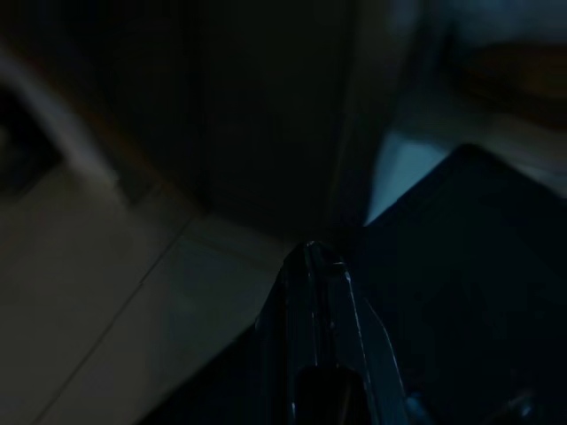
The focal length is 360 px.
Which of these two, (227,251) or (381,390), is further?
(227,251)

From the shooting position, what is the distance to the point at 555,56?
32.37 inches

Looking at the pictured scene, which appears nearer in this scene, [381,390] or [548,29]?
[381,390]

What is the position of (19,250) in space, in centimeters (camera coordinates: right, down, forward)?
(-62.5, 7.9, 84.4)

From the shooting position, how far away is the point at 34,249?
846 mm

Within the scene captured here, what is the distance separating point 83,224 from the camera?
876mm

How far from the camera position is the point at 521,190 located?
87.0 centimetres

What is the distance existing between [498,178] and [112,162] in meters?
0.947

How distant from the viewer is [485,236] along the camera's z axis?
814 millimetres

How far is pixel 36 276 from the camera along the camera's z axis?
816 mm

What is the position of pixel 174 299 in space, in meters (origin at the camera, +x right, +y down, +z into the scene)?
(-0.233, 0.185, 0.791)

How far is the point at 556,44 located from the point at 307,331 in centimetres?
106.8

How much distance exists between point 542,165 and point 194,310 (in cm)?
95.7

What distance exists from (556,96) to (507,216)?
1.149 feet

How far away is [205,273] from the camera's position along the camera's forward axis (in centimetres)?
81.6

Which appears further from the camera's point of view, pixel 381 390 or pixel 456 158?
pixel 456 158

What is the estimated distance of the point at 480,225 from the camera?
0.825m

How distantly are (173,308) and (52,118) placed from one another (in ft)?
1.595

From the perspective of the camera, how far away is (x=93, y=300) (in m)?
0.793

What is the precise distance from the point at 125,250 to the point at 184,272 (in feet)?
0.527

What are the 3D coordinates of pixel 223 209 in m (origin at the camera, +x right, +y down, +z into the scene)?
(-0.134, -0.018, 0.855)
